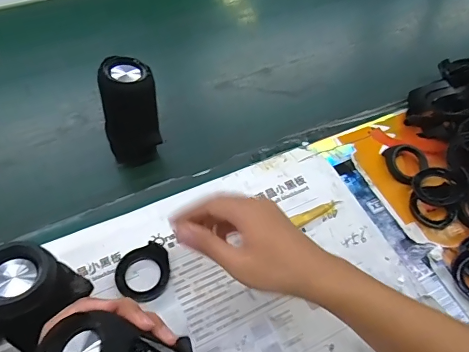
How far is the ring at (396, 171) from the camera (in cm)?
57.3
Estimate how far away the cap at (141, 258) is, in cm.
45.9
